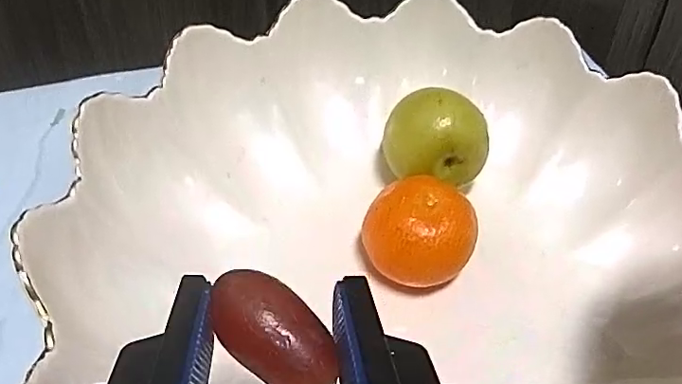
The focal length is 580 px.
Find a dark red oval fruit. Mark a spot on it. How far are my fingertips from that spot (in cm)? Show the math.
Where the fingertips would meet: at (269, 295), depth ≈ 13.1 cm
Dark red oval fruit: at (276, 336), depth ≈ 10.5 cm
Ahead = object depth − fingertip depth = 10.5 − 13.1 = -2.6 cm
Right of the fingertips ≈ 0.1 cm
Down from the fingertips ≈ 0.1 cm
Total distance = √(ahead² + right² + down²) = √((-2.6)² + 0.1² + 0.1²) = 2.6 cm
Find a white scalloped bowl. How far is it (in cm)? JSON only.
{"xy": [612, 336], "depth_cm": 20.1}
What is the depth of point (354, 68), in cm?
27.8
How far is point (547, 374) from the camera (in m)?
0.195
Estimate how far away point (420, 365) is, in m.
0.087
